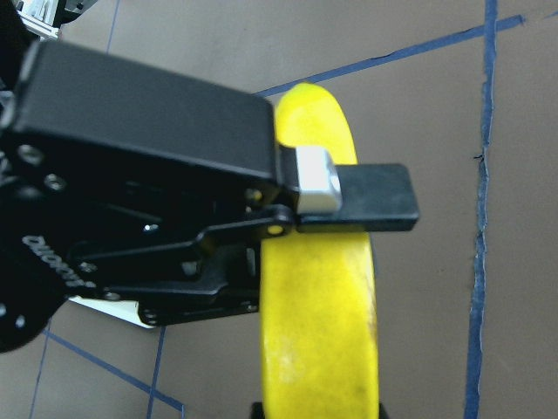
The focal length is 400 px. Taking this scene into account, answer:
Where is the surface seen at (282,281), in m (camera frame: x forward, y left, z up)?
(0.119, -0.001, -0.022)

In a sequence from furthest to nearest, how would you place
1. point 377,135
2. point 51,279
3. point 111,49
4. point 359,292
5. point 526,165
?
1. point 111,49
2. point 377,135
3. point 526,165
4. point 51,279
5. point 359,292

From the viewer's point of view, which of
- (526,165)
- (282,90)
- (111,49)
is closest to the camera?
(526,165)

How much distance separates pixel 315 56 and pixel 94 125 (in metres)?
0.412

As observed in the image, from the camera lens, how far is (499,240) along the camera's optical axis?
29.8cm

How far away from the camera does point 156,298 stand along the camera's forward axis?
0.490 ft

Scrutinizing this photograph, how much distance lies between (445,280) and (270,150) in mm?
258

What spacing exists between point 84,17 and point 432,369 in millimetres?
1180

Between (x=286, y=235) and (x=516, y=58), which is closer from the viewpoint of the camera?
(x=286, y=235)

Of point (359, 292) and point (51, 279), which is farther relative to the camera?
point (51, 279)

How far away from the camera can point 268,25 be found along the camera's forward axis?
0.533 metres

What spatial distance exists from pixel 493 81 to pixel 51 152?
334 millimetres

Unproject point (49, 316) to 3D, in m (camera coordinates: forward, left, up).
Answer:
(0.154, 0.088, -0.041)

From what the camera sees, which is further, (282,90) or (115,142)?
(282,90)

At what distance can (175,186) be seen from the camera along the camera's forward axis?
10.5 cm

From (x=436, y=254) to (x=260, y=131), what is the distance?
261 mm

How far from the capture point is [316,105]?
136 mm

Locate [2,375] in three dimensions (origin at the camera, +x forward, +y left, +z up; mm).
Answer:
(930, 645, -389)

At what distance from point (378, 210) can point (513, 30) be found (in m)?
0.296

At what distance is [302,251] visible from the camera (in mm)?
121

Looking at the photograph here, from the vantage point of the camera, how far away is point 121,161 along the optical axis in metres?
0.095

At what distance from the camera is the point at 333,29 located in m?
0.453

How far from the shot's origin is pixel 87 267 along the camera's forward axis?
0.132 metres
